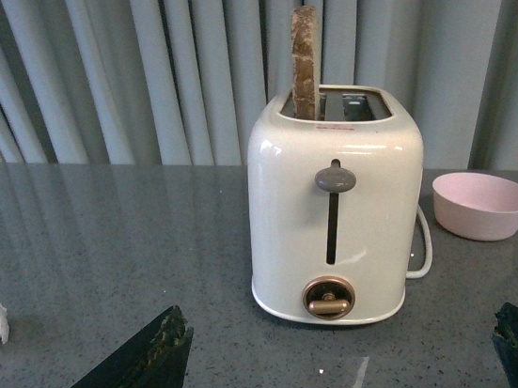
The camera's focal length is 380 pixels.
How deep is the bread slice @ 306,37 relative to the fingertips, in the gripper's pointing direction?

~23.8cm

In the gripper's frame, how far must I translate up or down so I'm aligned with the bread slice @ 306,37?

5.5cm up

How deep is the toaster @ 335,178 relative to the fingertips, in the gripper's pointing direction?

~12.1cm

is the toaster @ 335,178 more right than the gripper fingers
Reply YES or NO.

YES

